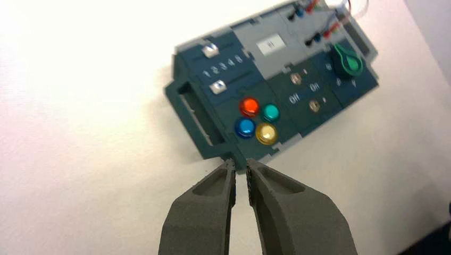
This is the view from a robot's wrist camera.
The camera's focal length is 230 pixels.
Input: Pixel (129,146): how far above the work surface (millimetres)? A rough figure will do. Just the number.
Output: 0
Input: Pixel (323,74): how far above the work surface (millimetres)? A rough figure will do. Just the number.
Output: 85
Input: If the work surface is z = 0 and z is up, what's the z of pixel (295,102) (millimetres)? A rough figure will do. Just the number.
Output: 85
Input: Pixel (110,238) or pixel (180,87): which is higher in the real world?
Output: pixel (180,87)
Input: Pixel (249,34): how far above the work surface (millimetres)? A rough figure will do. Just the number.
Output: 84
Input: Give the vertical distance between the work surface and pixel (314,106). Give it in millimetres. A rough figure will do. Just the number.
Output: 86
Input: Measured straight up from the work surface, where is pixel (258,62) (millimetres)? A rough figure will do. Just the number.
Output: 84
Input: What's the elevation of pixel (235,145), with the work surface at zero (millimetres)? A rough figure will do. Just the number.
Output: 85
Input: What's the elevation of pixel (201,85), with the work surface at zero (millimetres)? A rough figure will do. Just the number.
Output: 86
